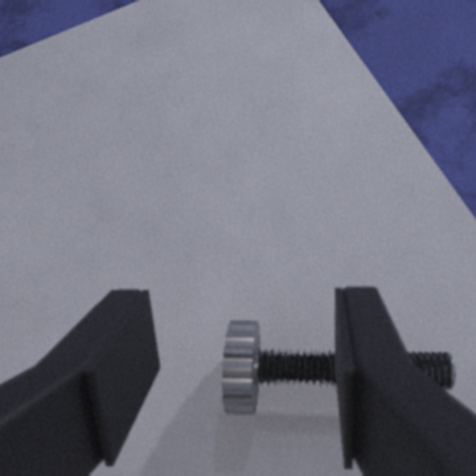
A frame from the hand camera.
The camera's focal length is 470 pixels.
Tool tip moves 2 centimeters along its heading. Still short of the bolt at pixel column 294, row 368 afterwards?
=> yes
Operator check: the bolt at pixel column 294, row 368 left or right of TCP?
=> right
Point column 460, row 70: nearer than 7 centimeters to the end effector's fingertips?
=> no
